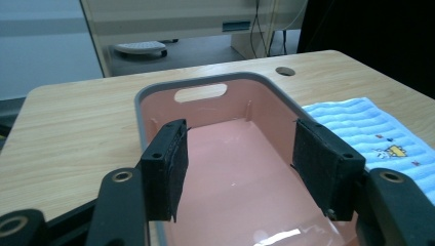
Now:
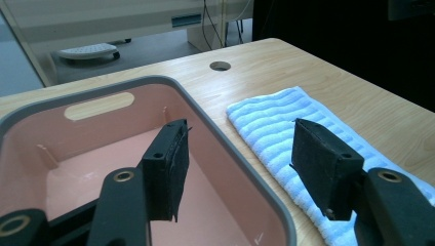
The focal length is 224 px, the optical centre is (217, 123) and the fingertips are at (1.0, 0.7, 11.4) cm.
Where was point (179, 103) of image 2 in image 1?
[266, 98]
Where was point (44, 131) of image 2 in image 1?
[158, 108]
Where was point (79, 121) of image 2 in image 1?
[183, 103]
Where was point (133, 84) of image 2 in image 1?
[230, 77]
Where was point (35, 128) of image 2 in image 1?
[153, 104]
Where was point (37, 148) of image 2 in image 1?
[151, 121]
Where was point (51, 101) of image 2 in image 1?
[169, 84]
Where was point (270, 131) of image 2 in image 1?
[343, 134]
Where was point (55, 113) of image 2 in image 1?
[169, 94]
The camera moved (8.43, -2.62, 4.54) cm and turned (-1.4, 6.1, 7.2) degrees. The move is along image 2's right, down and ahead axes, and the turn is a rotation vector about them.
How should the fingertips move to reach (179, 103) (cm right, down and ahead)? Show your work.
In image 1: (266, 98)
Lens distortion: small
Without the rotation = (266, 98) rotated by (1.4, -6.1, -7.2) degrees = (238, 89)
Parallax in x = 238 - 179 = 59 px
Pixels from centre = 238 - 217 = 21 px
Depth = (focal length * move right - pixels from centre * move ahead) / parallax = (224 * 8.43 - 21 * 4.54) / 59 = (1888.32 - 95.34) / 59 = 1792.98 / 59 = 30.4 cm
Right of the camera: about -5.3 cm
Down from the camera: about -2.7 cm
Offset = (right, down, depth) - fingertips = (-5.3, -2.7, 30.4) - (1.0, 0.7, 11.4) = (-6.3, -3.4, 19.0) cm
Would the fingertips close on that exact spot? no
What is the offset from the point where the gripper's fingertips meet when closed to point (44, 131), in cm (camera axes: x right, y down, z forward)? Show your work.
In image 1: (158, 108)
Lens distortion: small
Without the rotation = (158, 108) rotated by (1.4, -6.1, -7.2) degrees = (130, 111)
Parallax in x = 130 - 44 = 86 px
Pixels from centre = 130 - 217 = -87 px
Depth = (focal length * move right - pixels from centre * move ahead) / parallax = (224 * 8.43 - (-87) * 4.54) / 86 = (1888.32 - (-394.98)) / 86 = 2283.3 / 86 = 26.6 cm
Right of the camera: about -20.9 cm
Down from the camera: about 1.0 cm
Offset = (right, down, depth) - fingertips = (-20.9, 1.0, 26.6) - (1.0, 0.7, 11.4) = (-21.9, 0.3, 15.2) cm
Would the fingertips close on that exact spot? no
